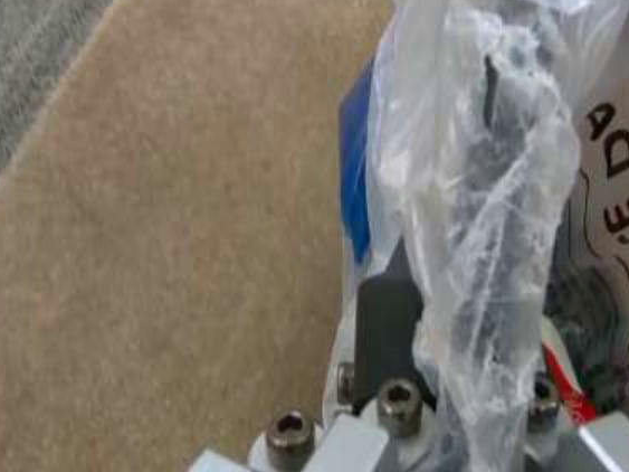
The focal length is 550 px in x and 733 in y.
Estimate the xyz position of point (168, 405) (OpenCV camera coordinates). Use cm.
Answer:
(-8.8, 7.8, 34.0)

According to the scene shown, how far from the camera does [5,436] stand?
32.4 cm

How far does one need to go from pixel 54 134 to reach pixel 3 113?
1.54 inches

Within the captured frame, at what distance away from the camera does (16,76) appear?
412mm

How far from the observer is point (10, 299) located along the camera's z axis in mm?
353

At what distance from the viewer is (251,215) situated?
1.271 ft

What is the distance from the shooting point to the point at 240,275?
37.2 centimetres

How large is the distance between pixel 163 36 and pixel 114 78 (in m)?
0.044

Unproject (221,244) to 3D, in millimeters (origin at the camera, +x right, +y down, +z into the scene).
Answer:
(-61, 5, 378)

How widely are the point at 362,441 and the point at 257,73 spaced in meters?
0.360

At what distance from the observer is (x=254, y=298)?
369mm

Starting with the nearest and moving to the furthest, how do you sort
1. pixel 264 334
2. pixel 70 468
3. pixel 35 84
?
pixel 70 468
pixel 264 334
pixel 35 84

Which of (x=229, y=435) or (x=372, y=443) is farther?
(x=229, y=435)

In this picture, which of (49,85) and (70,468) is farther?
(49,85)

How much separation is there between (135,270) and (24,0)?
0.617 feet

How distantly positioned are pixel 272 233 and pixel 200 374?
0.087 m

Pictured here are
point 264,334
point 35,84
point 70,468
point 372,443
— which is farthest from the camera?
point 35,84

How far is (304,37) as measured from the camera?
0.442 meters

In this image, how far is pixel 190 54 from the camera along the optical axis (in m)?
0.422

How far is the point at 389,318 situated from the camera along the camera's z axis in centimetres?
11.8

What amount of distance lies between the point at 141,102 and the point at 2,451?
0.190 meters

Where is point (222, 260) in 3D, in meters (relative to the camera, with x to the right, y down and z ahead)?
(-0.060, 0.013, 0.374)

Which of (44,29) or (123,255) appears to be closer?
(123,255)
